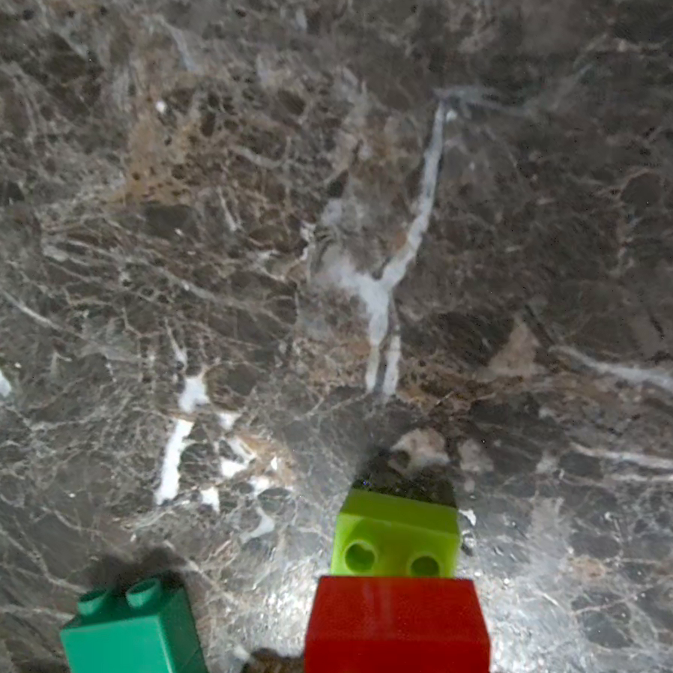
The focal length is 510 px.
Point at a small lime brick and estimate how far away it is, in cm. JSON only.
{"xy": [394, 538], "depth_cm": 12.8}
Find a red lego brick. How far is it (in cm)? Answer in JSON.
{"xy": [394, 647], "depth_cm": 8.5}
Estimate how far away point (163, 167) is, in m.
0.137
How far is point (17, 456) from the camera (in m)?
0.155
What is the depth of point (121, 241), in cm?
14.1
